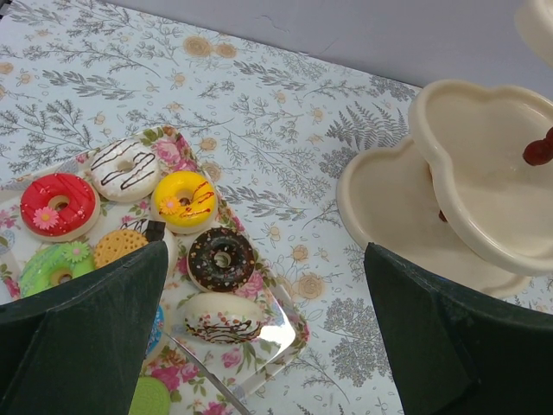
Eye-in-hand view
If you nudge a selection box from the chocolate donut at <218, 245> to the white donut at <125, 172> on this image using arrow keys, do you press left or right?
left
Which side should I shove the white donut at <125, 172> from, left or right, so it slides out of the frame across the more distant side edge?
left
